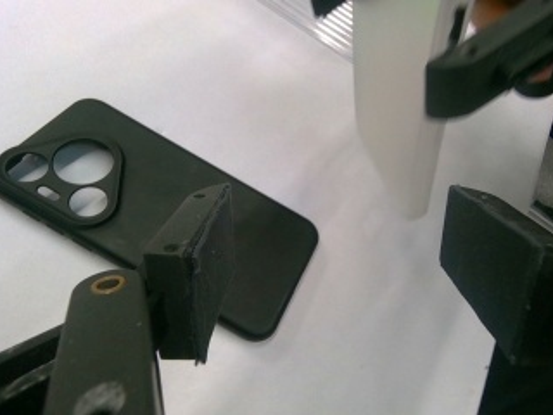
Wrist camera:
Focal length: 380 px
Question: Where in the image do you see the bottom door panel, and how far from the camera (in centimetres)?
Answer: The camera can't see the bottom door panel from here.

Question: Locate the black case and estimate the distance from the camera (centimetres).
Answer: (158, 208), 20cm

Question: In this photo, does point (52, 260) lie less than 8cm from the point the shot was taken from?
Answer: no

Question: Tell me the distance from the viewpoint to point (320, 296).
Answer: 21cm, roughly.

